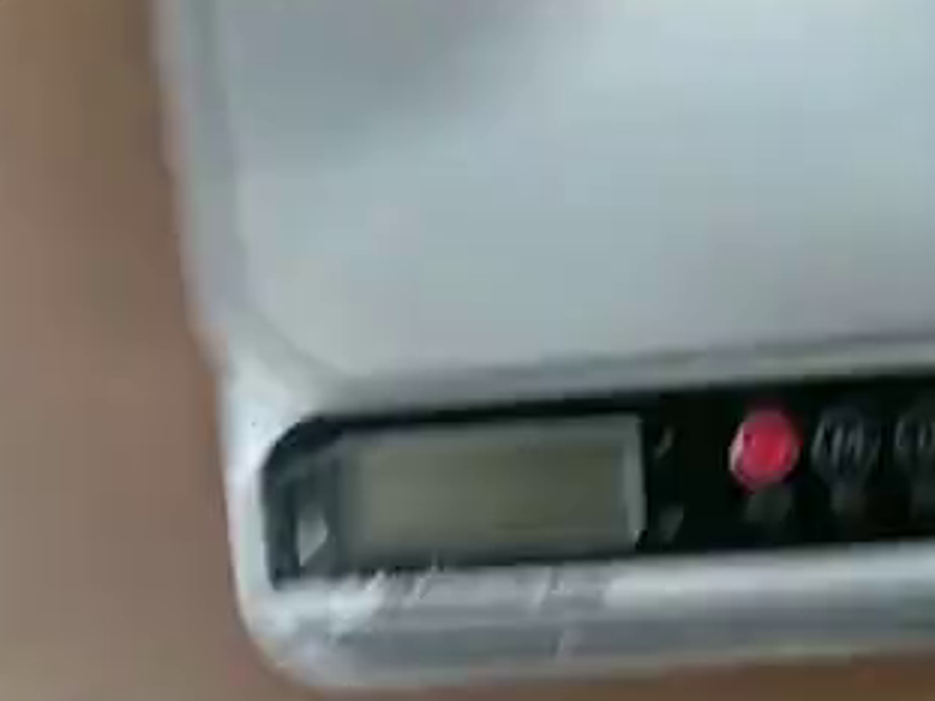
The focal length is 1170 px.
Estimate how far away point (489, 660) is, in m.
0.22
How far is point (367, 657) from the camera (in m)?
0.22
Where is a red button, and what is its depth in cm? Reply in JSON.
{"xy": [765, 444], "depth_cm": 20.9}
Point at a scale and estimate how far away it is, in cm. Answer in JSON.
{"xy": [618, 97], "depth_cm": 18.7}
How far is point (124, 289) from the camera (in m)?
0.23
